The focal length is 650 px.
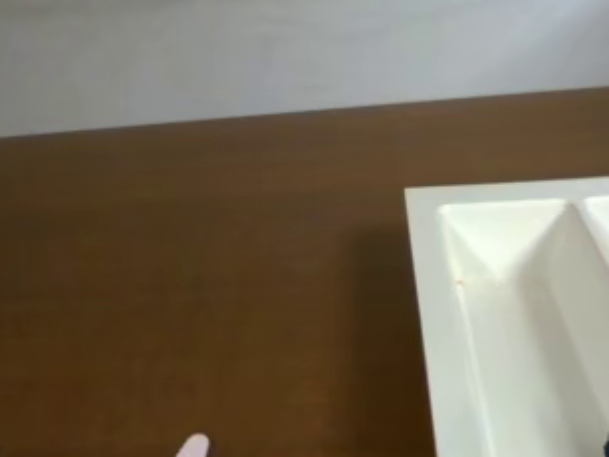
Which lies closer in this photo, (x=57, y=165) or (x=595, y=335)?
(x=595, y=335)

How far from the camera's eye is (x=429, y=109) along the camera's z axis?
0.588 meters

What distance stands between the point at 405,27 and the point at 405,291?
0.291m

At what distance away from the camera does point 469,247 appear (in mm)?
376

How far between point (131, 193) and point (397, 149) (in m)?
0.217

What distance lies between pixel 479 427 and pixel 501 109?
1.294ft

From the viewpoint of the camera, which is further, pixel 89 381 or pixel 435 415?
pixel 89 381

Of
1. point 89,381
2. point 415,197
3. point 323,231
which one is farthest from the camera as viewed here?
point 323,231

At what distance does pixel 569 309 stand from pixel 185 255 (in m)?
0.238

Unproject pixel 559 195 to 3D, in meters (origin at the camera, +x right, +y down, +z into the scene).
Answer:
(0.143, -0.019, 0.363)

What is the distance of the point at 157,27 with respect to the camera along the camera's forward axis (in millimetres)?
579

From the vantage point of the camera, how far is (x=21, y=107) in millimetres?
624

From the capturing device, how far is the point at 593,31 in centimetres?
56.7

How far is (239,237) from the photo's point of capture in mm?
447

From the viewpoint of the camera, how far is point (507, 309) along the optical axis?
1.184 ft

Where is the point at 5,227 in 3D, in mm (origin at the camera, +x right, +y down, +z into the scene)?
(-226, -1, 492)

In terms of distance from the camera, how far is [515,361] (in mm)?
329

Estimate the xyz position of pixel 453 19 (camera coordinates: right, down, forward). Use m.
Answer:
(0.133, -0.186, 0.567)

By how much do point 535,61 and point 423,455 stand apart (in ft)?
1.377

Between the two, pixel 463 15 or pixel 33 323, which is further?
pixel 463 15

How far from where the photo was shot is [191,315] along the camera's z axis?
0.383 m

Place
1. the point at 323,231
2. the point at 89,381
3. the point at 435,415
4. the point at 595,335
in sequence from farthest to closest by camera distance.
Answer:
1. the point at 323,231
2. the point at 89,381
3. the point at 595,335
4. the point at 435,415

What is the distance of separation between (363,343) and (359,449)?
2.62 inches
